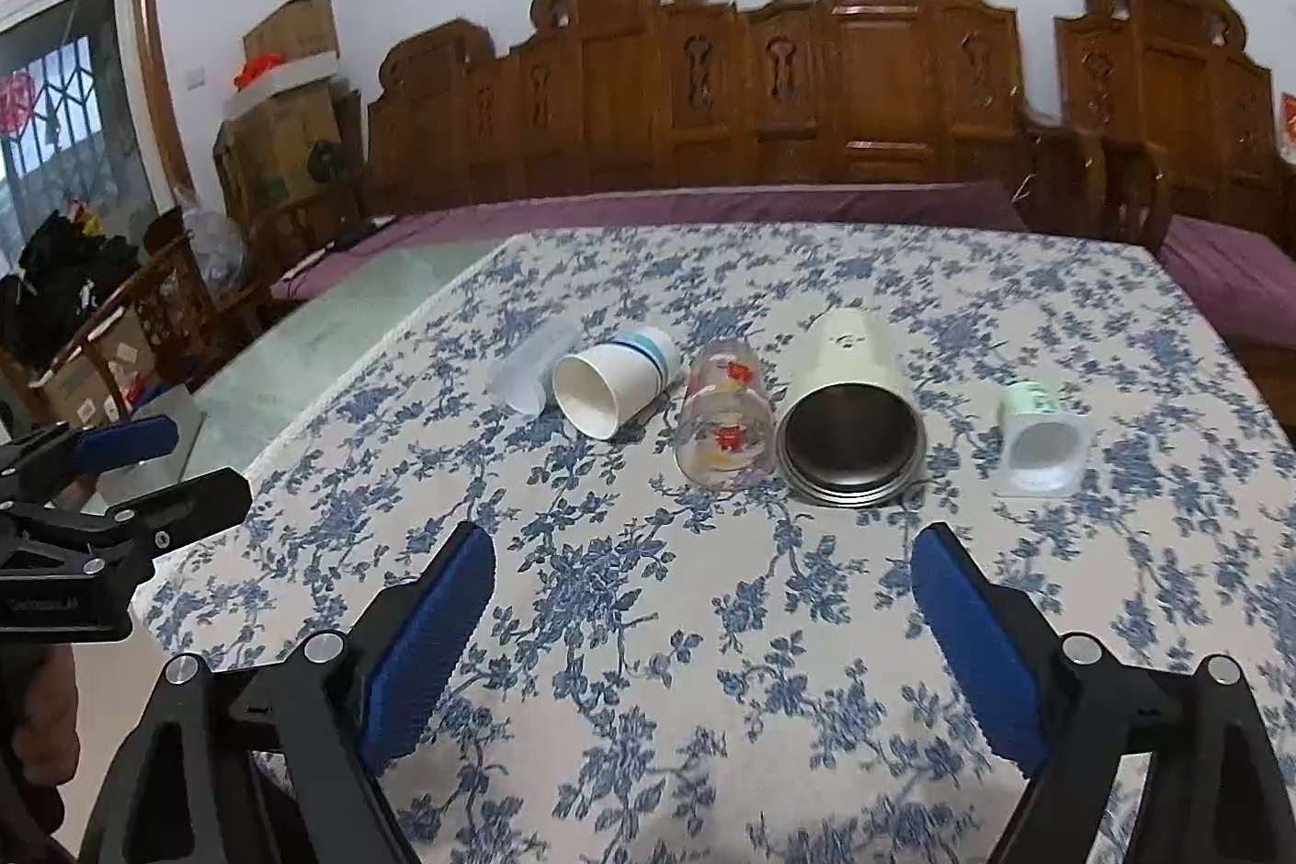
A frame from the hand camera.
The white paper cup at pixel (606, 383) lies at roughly 40cm from the camera.
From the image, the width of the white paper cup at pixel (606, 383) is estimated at 6cm.
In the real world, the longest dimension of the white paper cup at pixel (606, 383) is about 10cm.
